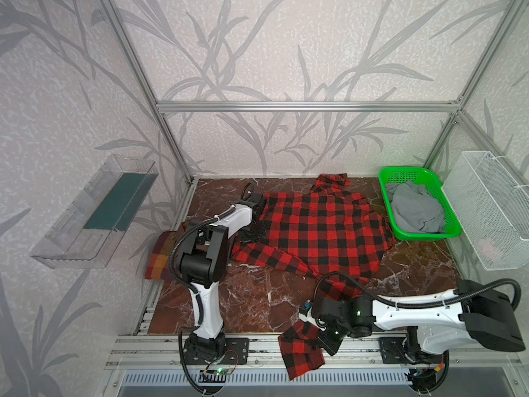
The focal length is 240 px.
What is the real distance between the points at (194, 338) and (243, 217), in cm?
34.4
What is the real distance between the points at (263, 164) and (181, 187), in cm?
42.9
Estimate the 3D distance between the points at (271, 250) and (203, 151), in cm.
58.4
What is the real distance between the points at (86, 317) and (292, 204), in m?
0.774
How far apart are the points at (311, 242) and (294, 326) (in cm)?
32.0
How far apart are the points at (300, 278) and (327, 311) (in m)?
0.319
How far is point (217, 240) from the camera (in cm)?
54.2
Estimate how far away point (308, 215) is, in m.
1.093
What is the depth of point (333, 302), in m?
0.617
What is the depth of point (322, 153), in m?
1.188
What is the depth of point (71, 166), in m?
0.629
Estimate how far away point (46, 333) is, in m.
0.563
